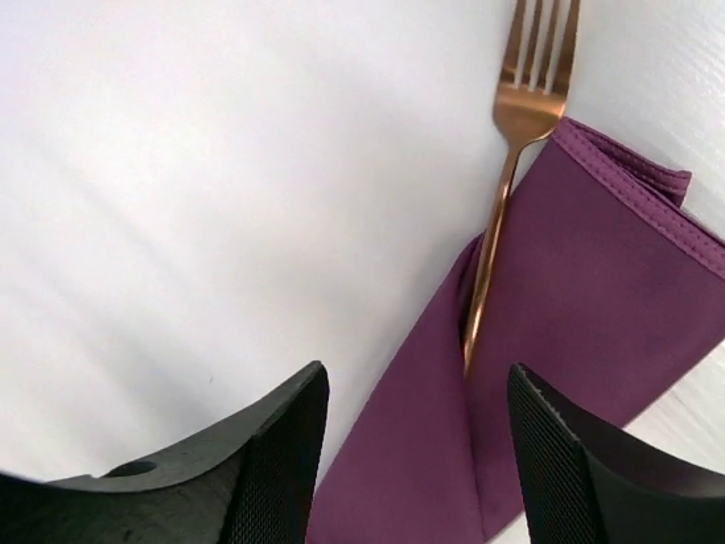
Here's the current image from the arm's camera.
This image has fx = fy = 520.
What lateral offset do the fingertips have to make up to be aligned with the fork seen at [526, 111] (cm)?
4 centimeters to the right
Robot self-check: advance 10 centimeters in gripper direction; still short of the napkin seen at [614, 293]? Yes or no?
no
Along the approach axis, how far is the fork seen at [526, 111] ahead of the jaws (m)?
0.11 meters
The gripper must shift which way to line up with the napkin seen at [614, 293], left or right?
right
